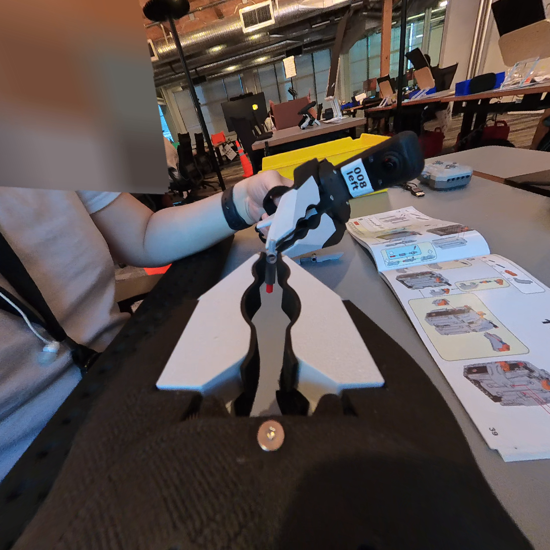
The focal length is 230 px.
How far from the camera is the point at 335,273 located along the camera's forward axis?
0.992 ft

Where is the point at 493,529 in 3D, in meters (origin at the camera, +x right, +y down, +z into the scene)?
(0.039, 0.045, 0.041)

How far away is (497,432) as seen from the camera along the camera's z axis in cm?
13.6

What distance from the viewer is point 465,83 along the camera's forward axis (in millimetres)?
2020

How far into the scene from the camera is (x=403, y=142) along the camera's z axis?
213 millimetres

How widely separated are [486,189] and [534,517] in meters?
0.476

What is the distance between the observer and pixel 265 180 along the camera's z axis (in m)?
0.267

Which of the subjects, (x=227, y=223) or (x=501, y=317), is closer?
(x=501, y=317)

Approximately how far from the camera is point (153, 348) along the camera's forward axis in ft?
0.245

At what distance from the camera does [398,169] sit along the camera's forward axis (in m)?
0.228

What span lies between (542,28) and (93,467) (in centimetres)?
275.5

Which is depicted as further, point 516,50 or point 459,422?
point 516,50

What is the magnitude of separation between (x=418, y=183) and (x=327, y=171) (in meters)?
0.379

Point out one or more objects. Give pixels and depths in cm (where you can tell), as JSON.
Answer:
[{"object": "grey worktop", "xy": [446, 190], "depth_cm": 44.5}, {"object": "open instruction booklet", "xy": [464, 312], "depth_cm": 20.5}, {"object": "thin grey pin", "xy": [271, 247]}]

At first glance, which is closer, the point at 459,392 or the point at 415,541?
the point at 415,541

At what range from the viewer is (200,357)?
72 millimetres

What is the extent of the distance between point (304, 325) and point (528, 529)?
0.147 metres

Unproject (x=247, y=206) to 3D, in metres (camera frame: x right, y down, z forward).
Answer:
(-0.038, -0.092, 0.312)
